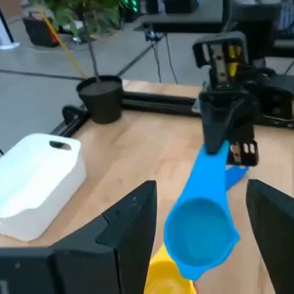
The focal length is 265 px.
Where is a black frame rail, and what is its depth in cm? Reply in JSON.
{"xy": [161, 101], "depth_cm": 76.4}
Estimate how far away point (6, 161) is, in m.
0.505
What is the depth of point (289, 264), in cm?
7.3
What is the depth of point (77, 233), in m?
0.064
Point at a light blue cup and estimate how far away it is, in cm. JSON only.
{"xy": [197, 233], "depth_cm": 24.1}
